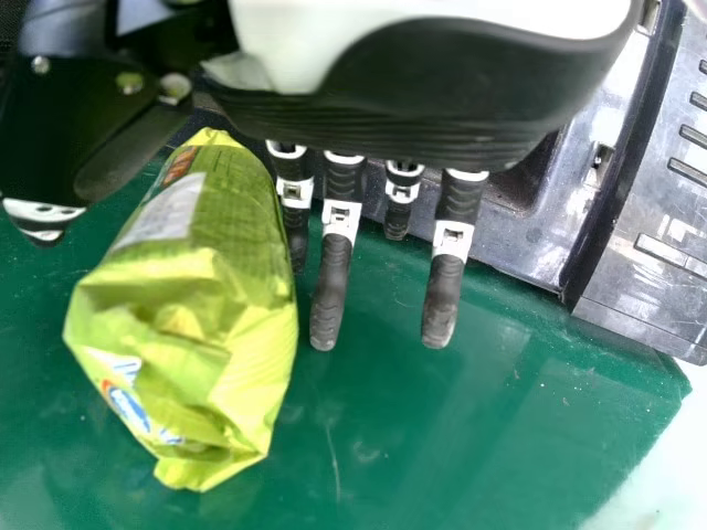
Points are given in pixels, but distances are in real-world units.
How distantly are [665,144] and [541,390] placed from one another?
127mm

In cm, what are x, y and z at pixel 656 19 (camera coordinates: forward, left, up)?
(16.0, -15.3, 11.6)

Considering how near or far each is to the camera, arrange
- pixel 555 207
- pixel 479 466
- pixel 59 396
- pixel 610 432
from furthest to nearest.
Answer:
pixel 555 207
pixel 610 432
pixel 479 466
pixel 59 396

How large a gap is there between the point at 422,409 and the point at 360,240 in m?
0.110

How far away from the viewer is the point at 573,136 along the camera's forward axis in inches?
7.60

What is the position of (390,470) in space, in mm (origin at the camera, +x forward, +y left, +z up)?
(95, -6, -61)

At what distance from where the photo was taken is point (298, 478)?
3.40 inches

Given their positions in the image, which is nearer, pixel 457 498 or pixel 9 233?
pixel 457 498

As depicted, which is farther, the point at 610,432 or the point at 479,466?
the point at 610,432

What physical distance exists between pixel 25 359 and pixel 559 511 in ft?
0.514

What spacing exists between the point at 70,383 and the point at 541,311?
207 millimetres

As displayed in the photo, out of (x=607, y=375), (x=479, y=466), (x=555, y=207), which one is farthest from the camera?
(x=555, y=207)

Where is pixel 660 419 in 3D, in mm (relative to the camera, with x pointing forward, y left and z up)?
(137, -128, -79)

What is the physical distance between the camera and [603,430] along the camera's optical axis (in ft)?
0.413

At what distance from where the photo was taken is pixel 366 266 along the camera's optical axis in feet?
0.630

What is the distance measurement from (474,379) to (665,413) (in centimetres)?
10.0

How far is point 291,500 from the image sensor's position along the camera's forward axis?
80mm

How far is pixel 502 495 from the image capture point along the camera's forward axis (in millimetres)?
94

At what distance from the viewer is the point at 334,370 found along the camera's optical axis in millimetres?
125

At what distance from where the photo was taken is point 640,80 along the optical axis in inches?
6.78

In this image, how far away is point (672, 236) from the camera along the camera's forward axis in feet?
0.532

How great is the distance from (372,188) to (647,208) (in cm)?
14.7

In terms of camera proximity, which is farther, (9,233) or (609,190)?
(609,190)
